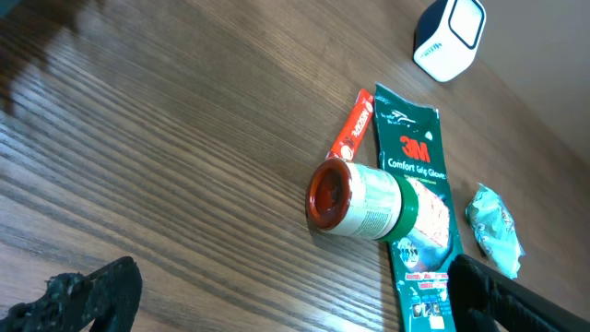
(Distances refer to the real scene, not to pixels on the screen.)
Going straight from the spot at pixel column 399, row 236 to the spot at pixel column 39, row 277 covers 26.7 cm.
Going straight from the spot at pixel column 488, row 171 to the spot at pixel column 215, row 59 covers 48.4 cm.
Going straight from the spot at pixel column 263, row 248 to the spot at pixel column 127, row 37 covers 20.9 cm.
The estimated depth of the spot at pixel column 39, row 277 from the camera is 17.3 cm.
